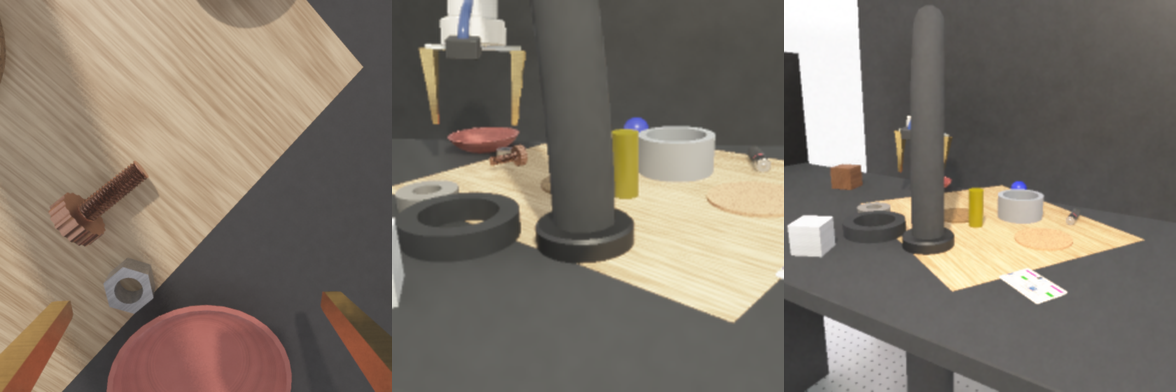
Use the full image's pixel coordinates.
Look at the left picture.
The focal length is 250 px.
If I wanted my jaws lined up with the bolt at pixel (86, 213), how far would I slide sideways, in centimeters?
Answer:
5.6 cm left
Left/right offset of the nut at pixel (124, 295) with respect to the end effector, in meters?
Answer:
0.043 m left
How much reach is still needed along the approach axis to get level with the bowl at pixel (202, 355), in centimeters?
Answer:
roughly 4.1 cm
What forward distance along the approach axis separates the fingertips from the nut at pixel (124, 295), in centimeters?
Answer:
roughly 4.2 cm
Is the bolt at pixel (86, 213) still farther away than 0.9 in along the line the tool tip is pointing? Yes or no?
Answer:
yes
